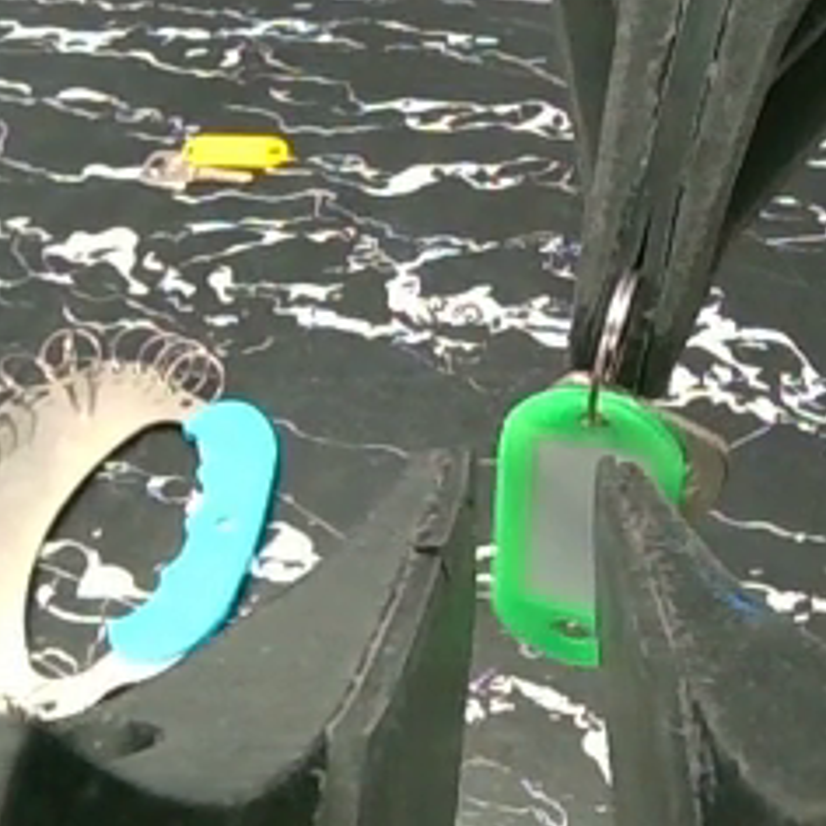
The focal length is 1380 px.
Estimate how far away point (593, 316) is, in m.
0.155
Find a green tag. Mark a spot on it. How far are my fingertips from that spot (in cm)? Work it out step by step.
Where the fingertips would meet: pixel (531, 487), depth ≈ 14.9 cm
Green tag: pixel (554, 449), depth ≈ 14.9 cm
Ahead = object depth − fingertip depth = 14.9 − 14.9 = 0.0 cm
Right of the fingertips ≈ 0.3 cm
Down from the fingertips ≈ -0.4 cm
Distance = √(ahead² + right² + down²) = √(0.0² + 0.3² + (-0.4)²) = 0.5 cm
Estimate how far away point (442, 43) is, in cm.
72.8
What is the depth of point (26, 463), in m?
0.500
